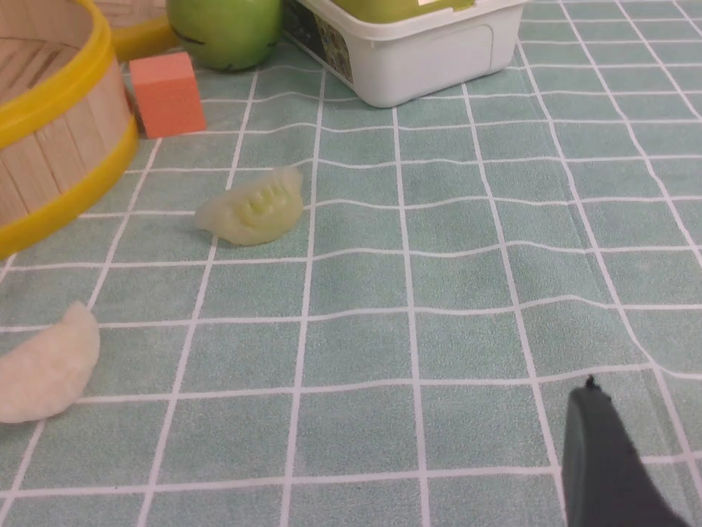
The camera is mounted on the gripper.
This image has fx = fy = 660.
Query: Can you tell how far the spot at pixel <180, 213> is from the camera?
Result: 35.9 cm or so.
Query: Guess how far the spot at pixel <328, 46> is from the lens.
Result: Approximately 44.2 cm.
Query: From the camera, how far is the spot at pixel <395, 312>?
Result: Its depth is about 29.6 cm.
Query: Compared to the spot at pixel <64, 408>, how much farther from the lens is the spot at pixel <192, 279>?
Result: Roughly 6.2 cm.
